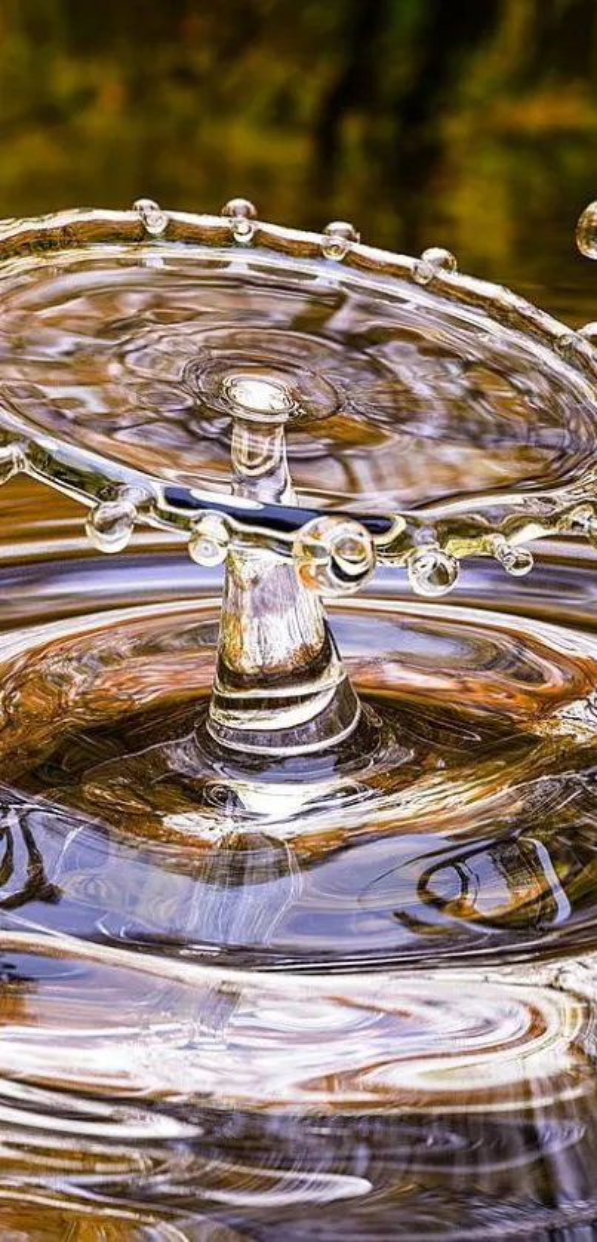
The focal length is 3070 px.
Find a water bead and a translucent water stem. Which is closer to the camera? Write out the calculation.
Water bead: pixel (334, 555), depth ≈ 13.1 cm
Translucent water stem: pixel (270, 605), depth ≈ 15.4 cm
Comparison: 13.1 < 15.4
Answer: water bead
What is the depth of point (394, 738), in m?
0.161
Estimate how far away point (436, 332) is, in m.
0.163
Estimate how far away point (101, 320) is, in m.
0.158
